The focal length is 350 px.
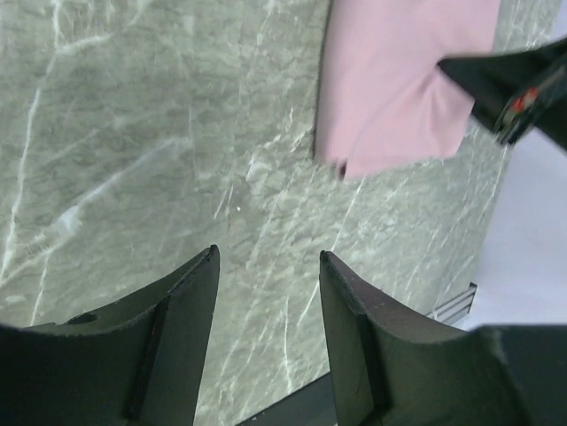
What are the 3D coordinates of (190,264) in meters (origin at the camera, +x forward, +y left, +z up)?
(0.123, 0.033, -0.017)

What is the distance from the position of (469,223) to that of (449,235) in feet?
0.230

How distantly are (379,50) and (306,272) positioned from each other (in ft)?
0.729

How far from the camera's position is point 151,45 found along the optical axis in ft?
0.674

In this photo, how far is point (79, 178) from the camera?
205mm

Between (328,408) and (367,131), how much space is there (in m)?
0.399

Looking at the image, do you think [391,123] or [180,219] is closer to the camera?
[180,219]

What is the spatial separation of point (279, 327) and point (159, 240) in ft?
0.585

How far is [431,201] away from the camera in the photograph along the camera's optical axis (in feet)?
1.630

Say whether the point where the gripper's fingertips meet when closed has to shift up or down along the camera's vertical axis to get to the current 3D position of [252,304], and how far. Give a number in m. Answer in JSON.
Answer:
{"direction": "down", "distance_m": 0.068}

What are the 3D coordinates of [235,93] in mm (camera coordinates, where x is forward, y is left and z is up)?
(250, 34, 88)

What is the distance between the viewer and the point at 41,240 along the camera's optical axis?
20.2 centimetres

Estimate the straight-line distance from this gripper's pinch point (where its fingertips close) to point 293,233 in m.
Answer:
0.188

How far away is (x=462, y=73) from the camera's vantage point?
1.053ft

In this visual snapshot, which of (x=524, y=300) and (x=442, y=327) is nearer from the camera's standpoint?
(x=442, y=327)

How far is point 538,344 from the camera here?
0.032m

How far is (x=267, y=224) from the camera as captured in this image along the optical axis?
0.312m

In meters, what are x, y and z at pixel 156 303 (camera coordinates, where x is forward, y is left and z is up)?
(0.086, 0.032, -0.022)

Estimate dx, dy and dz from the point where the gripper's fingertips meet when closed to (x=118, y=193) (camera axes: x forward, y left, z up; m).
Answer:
(0.072, 0.099, 0.031)

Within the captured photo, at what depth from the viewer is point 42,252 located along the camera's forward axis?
205 millimetres

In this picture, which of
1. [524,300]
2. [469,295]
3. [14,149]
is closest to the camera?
[14,149]

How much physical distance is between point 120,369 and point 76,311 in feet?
0.664

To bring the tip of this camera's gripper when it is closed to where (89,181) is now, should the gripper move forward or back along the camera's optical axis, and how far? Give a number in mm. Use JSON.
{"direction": "forward", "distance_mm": 59}

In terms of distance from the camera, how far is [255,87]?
0.850 feet

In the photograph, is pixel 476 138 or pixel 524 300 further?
pixel 524 300

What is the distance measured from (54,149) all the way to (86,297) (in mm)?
99

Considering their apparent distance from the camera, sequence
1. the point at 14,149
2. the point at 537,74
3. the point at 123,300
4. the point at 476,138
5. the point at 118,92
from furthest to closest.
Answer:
the point at 476,138 > the point at 537,74 > the point at 118,92 > the point at 14,149 > the point at 123,300
